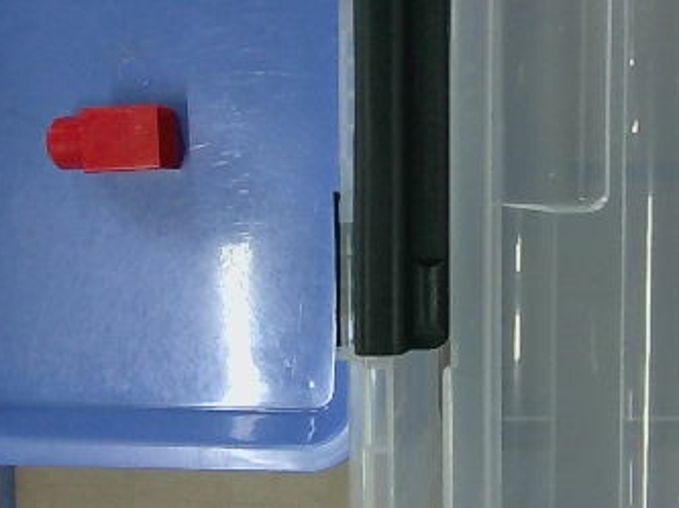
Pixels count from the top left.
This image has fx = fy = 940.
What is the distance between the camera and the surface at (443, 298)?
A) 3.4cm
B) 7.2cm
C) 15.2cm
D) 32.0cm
D) 32.0cm
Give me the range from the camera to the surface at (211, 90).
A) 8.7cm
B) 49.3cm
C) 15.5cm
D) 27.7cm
B) 49.3cm
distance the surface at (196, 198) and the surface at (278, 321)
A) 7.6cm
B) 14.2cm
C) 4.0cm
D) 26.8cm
A) 7.6cm
